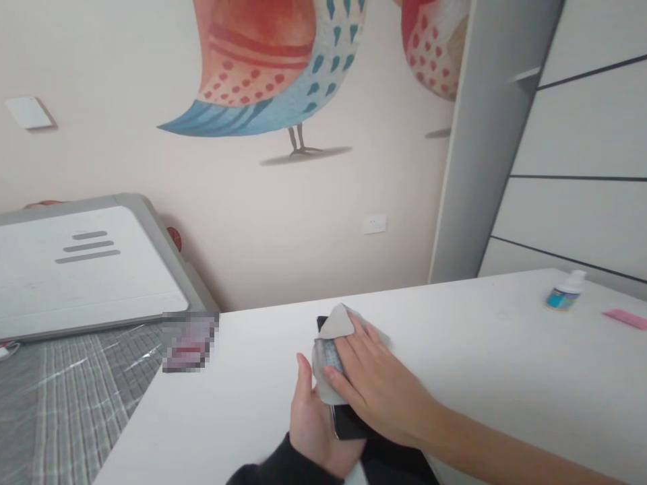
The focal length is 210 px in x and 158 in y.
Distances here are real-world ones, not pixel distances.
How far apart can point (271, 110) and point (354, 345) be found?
786 mm

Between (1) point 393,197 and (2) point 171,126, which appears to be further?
(1) point 393,197

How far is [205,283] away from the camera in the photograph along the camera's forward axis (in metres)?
0.839

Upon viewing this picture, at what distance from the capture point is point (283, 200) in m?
0.771

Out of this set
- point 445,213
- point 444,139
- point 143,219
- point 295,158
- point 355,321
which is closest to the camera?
point 355,321

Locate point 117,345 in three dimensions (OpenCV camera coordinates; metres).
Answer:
(-0.679, 0.458, 0.592)

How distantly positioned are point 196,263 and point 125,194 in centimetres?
40.3

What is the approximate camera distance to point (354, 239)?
916 millimetres

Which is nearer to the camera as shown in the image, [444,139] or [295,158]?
[295,158]

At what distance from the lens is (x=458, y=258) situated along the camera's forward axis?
3.144 feet

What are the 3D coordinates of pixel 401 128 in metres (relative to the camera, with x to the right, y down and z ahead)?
(0.233, -0.470, 0.731)

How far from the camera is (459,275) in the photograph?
3.336 ft

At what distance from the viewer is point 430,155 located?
2.633ft

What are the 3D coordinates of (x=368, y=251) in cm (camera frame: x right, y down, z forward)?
(18.5, 5.4, 96.2)

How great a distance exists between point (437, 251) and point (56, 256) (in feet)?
4.522

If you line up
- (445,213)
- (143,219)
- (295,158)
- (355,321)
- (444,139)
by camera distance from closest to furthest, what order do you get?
(355,321), (143,219), (295,158), (444,139), (445,213)

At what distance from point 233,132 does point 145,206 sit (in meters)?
0.395

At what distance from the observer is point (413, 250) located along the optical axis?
100.6 centimetres

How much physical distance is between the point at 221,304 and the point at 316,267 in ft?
1.597

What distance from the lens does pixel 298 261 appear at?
2.988 ft

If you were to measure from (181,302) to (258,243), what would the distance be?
394 mm

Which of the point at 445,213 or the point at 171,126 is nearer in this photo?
the point at 171,126

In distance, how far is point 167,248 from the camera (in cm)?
61.0
